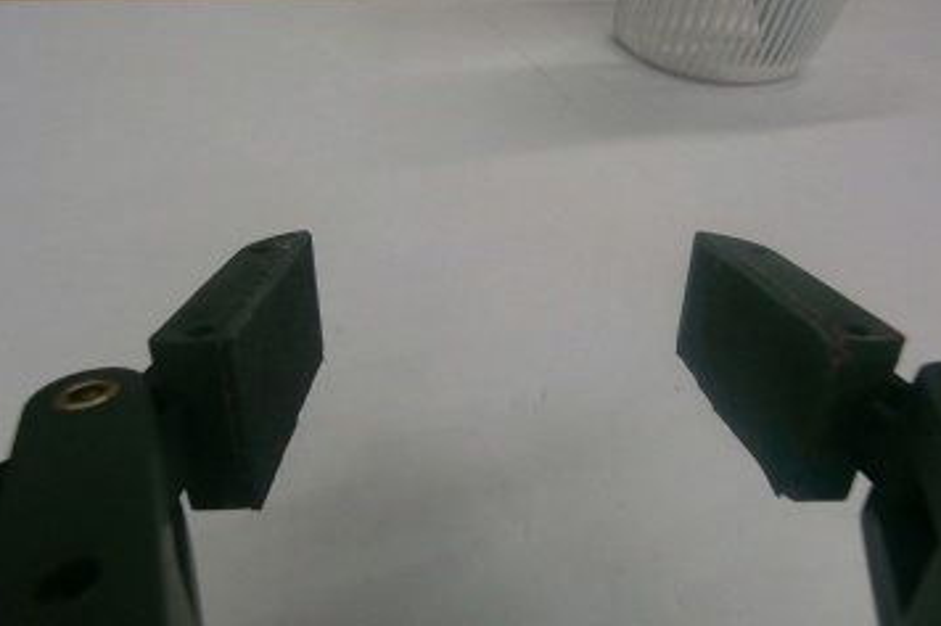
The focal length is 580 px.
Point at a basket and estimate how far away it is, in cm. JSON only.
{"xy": [730, 33], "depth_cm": 30.4}
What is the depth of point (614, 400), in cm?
16.8
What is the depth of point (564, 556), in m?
0.14
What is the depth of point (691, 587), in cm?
13.3
